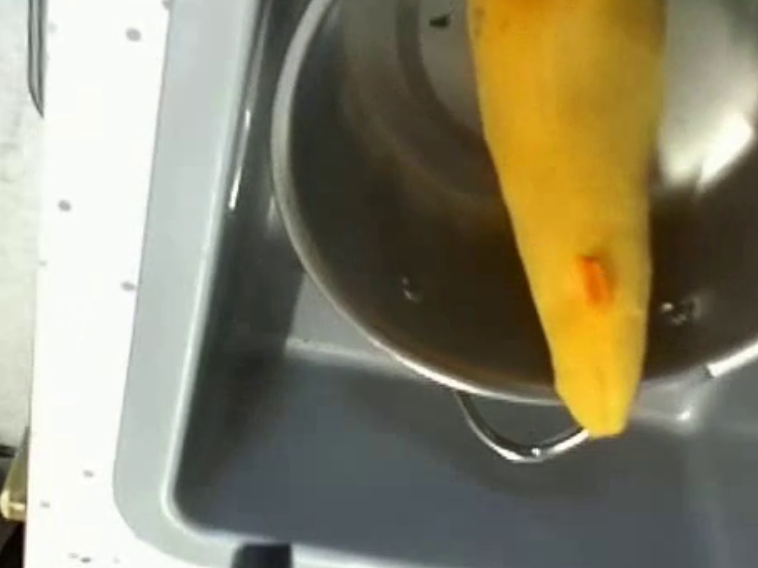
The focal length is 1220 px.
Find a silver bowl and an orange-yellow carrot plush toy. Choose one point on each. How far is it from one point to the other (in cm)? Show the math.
Silver bowl: at (390, 182), depth ≈ 28.4 cm
Orange-yellow carrot plush toy: at (570, 130), depth ≈ 24.3 cm
Difference across the image ≈ 3.7 cm
Depth difference = 28.4 - 24.3 = 4.1 cm
Total distance = sqrt(difference across the image^2 + depth difference^2) = sqrt(3.7^2 + 4.1^2) = 5.5 cm
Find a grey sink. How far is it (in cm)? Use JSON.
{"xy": [423, 470], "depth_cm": 34.6}
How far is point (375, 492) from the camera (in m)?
0.34
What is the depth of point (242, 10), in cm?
22.1
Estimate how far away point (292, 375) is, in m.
0.34
